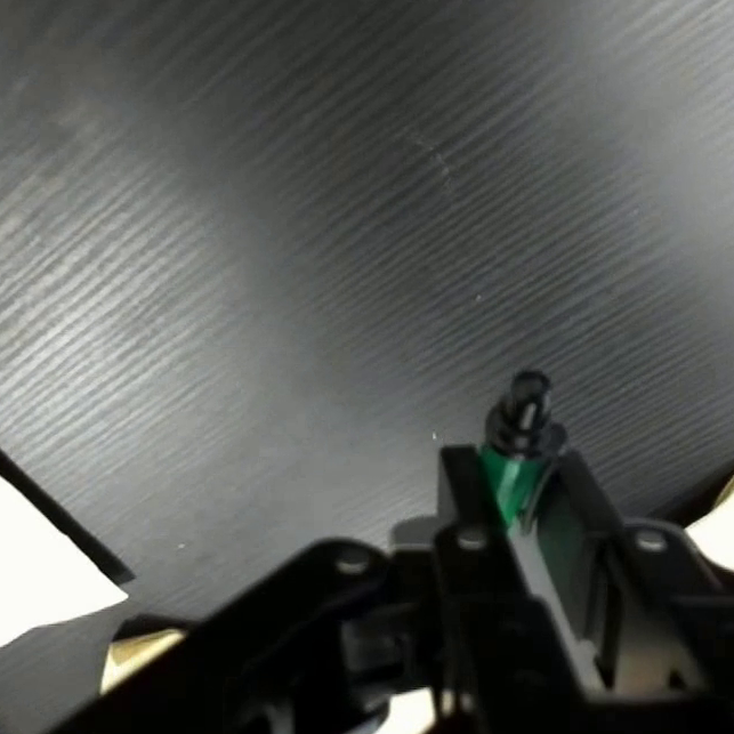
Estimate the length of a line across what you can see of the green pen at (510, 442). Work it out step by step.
Real size: about 1.3 cm
Edge pixels: (485, 429), (548, 463)
Apparent size = sqrt((548 - 485)^2 + (463 - 429)^2) = 72 px
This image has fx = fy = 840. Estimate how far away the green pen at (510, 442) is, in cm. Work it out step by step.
Distance from the camera = focal length * real size / apparent size = 840 * 1.3 / 72 = 15.2 cm
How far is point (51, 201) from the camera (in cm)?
25.2
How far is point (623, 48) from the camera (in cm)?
23.0
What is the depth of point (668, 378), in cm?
29.9
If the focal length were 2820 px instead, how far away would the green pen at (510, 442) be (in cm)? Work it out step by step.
Distance from the camera = focal length * real size / apparent size = 2820 * 1.3 / 72 = 50.9 cm
